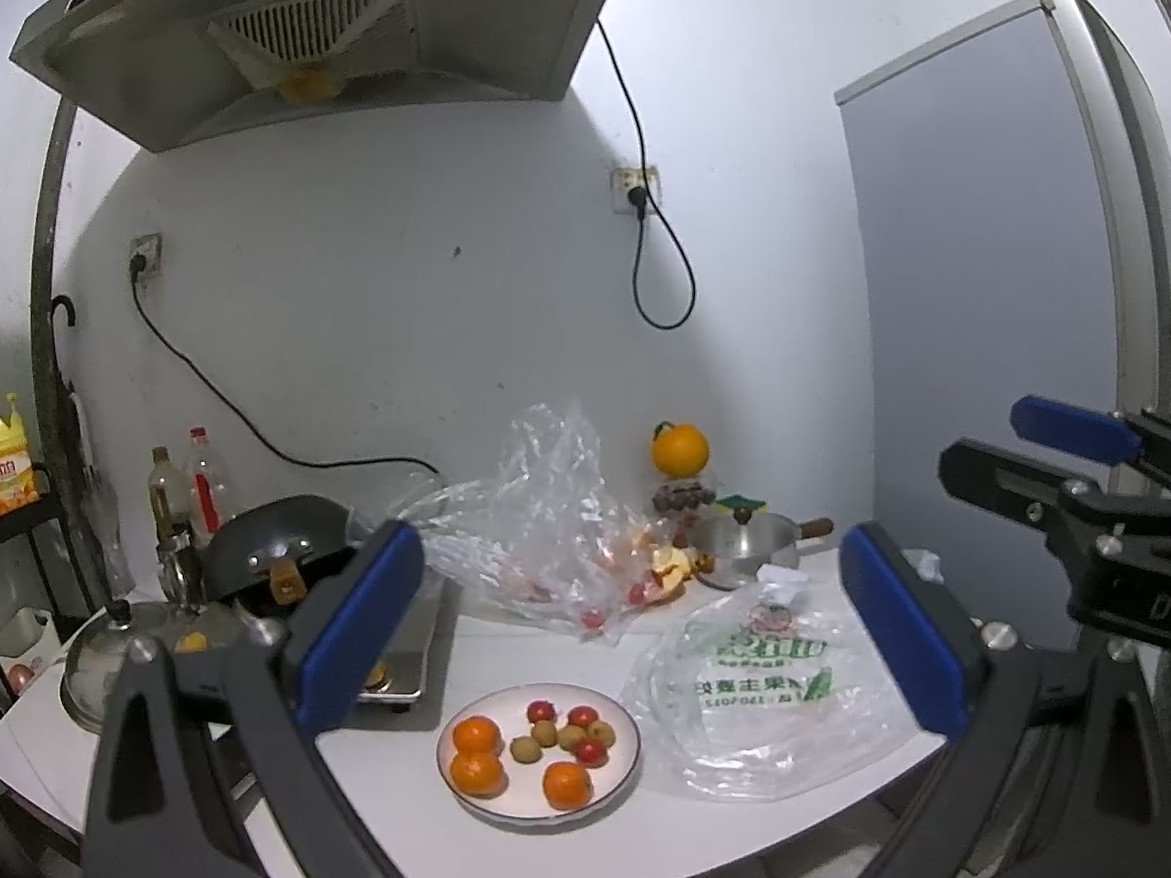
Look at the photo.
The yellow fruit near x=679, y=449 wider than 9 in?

No

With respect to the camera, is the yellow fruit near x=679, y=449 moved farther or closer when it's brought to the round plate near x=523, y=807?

Closer

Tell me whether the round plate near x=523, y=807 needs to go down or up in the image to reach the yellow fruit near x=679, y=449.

Up

